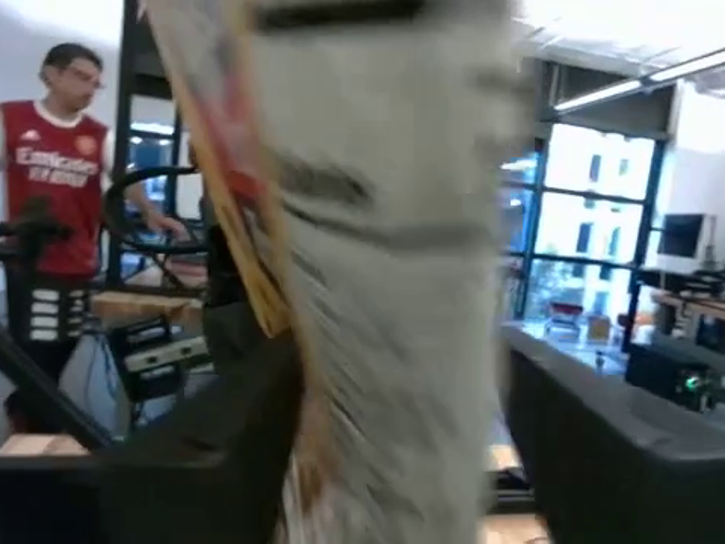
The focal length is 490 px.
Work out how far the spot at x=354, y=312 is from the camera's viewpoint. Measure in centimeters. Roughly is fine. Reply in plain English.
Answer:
The depth of the spot at x=354, y=312 is 8 cm.
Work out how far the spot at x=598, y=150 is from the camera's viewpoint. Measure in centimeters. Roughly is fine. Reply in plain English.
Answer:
The depth of the spot at x=598, y=150 is 469 cm.
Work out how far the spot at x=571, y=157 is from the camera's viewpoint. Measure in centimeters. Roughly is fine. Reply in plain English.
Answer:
The depth of the spot at x=571, y=157 is 477 cm.
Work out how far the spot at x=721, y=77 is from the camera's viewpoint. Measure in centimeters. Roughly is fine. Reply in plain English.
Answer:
The depth of the spot at x=721, y=77 is 410 cm.
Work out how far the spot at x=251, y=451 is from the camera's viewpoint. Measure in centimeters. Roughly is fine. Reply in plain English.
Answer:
The depth of the spot at x=251, y=451 is 7 cm.
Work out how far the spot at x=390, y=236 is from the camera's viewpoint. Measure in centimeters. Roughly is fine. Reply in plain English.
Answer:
The depth of the spot at x=390, y=236 is 7 cm.
